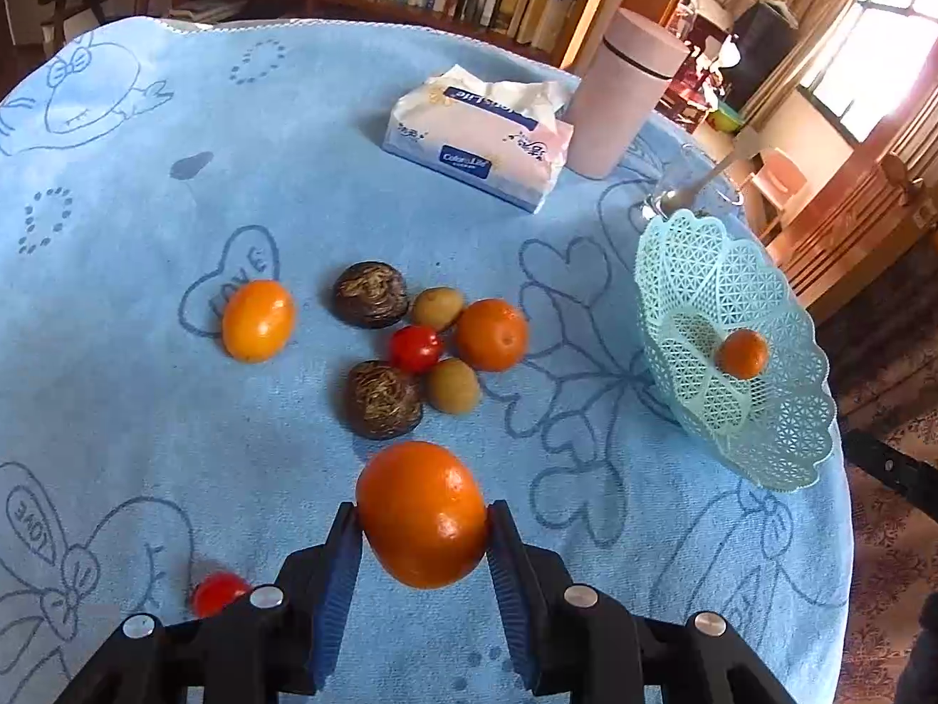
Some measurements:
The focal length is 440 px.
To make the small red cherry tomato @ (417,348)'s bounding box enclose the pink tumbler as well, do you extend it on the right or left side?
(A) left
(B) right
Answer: B
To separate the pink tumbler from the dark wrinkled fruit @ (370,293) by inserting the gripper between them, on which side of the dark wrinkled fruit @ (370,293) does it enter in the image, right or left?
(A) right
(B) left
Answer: A
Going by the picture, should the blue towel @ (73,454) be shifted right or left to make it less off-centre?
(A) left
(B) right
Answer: B
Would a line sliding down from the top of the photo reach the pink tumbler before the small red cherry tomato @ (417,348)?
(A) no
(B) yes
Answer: B
